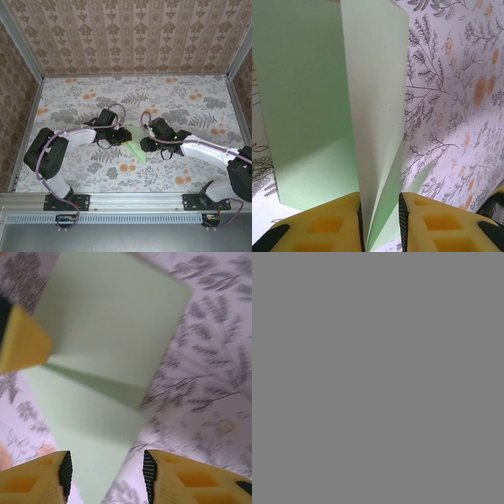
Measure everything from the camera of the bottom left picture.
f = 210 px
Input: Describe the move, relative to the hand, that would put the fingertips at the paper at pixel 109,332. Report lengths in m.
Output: Shift 0.003 m to the right, 0.032 m up and 0.115 m forward.
